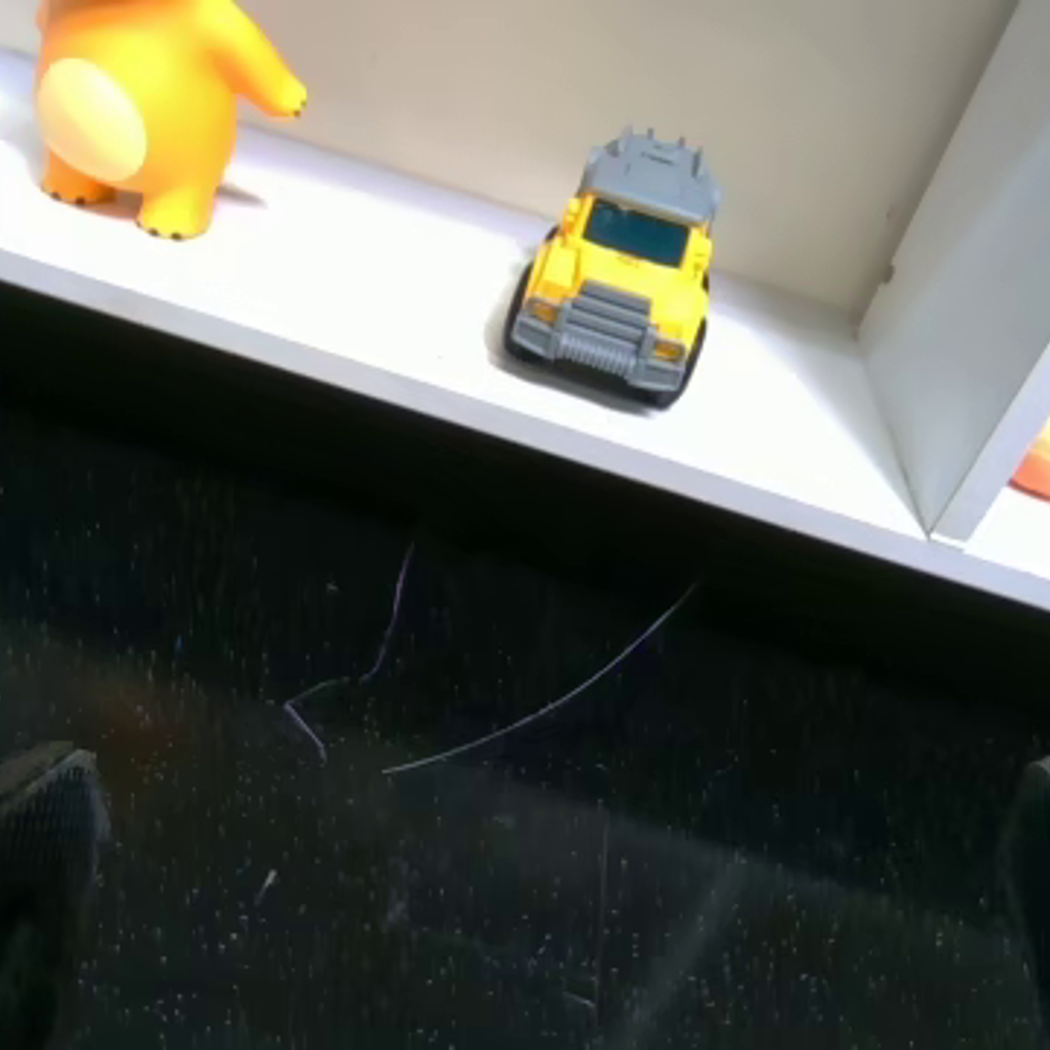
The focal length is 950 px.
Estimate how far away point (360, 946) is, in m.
0.243
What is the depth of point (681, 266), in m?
0.297
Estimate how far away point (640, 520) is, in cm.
43.5
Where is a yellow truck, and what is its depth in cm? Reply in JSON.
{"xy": [611, 304], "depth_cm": 29.1}
